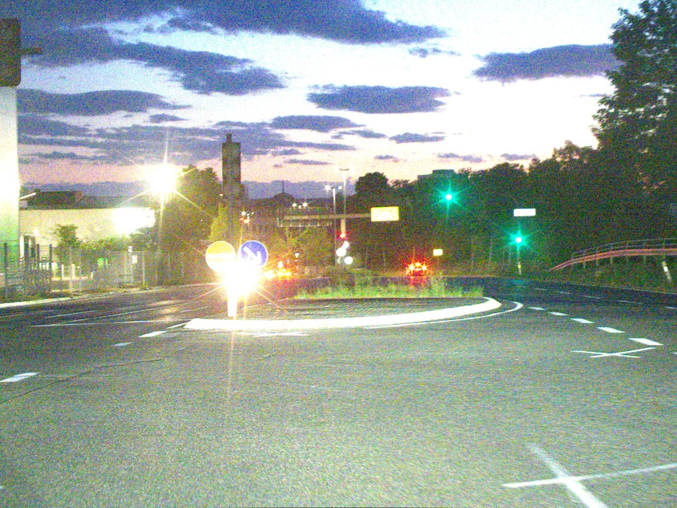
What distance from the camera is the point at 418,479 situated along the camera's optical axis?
979 centimetres

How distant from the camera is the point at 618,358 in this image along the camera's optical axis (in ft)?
66.0

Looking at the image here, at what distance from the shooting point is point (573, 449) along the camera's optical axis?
440 inches

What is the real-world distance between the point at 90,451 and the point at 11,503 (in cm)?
223

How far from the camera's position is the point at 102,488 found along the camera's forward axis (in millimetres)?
9224

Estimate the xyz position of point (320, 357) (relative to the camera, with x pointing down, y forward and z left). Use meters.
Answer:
(1.45, 20.56, 0.25)

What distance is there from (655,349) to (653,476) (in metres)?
11.9

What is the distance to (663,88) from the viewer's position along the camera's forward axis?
70303 mm

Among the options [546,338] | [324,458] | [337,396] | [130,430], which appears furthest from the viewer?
[546,338]

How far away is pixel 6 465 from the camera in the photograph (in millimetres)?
10249

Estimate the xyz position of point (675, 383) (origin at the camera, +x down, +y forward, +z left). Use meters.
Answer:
(1.46, 16.49, -3.83)

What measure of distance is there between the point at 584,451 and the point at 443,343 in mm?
11772

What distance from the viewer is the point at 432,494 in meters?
9.10

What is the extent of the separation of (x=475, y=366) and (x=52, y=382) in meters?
5.45

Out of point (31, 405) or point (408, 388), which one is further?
point (408, 388)

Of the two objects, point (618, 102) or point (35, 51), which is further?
point (618, 102)

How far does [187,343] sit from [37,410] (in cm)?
968

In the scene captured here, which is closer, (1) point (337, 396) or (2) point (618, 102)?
(1) point (337, 396)

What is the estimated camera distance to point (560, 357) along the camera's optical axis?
20142 mm

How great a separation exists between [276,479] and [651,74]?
6398cm

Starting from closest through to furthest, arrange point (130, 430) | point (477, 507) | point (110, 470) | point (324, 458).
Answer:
point (477, 507), point (110, 470), point (324, 458), point (130, 430)

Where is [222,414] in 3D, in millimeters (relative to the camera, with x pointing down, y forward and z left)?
(1479, 13431, 1072)

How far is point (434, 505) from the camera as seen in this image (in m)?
8.78
